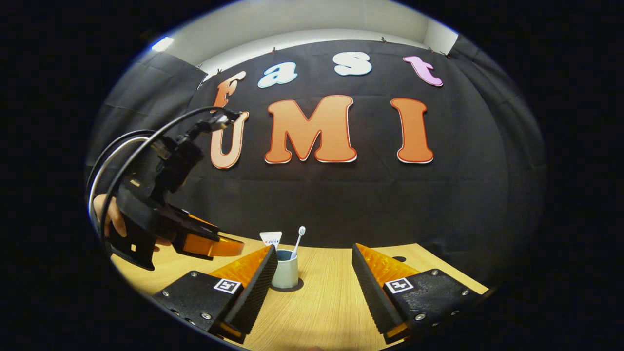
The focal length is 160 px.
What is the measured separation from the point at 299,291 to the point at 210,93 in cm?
125.5

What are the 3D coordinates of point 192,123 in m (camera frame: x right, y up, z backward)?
(-0.753, 0.396, -0.691)

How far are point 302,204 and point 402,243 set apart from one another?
1.507 feet

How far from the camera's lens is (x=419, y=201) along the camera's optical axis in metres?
0.48

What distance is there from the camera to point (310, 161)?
0.57 metres

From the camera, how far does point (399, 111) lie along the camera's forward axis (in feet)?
1.56

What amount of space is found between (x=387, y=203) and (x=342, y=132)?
1.089ft

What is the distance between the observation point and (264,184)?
629 millimetres

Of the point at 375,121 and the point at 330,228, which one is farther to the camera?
the point at 330,228

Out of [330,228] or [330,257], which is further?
[330,228]

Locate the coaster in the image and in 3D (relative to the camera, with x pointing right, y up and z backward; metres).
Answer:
[294,288], at (-0.048, -0.308, -0.298)

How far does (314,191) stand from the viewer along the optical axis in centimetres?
57.9

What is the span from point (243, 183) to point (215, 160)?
248mm

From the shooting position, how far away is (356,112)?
51.4 centimetres

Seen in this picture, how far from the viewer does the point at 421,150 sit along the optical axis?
467 millimetres

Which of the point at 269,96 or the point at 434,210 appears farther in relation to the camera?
the point at 269,96

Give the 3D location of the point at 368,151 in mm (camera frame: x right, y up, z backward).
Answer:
(193, 112, -515)

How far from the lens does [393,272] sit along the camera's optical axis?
0.269ft
